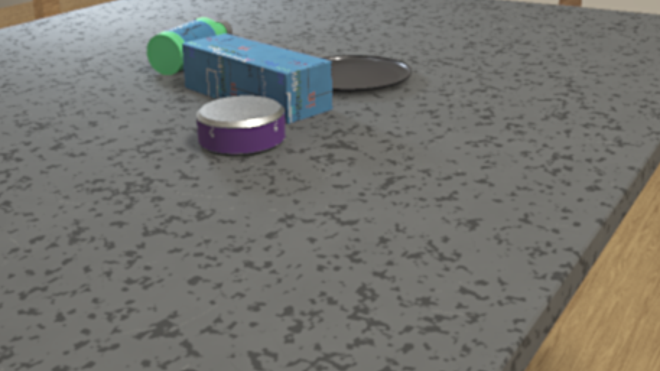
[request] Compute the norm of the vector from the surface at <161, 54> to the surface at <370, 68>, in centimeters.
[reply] 26.0
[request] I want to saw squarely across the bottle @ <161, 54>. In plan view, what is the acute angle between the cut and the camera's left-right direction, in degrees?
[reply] 26
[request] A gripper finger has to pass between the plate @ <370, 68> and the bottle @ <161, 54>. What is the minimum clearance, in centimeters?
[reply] 12.5
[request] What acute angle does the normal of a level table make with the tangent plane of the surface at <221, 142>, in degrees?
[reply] 0
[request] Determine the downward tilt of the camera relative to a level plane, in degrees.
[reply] 24
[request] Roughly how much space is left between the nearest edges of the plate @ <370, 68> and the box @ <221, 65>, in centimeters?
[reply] 2.4
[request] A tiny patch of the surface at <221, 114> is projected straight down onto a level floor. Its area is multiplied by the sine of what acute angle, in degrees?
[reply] 89
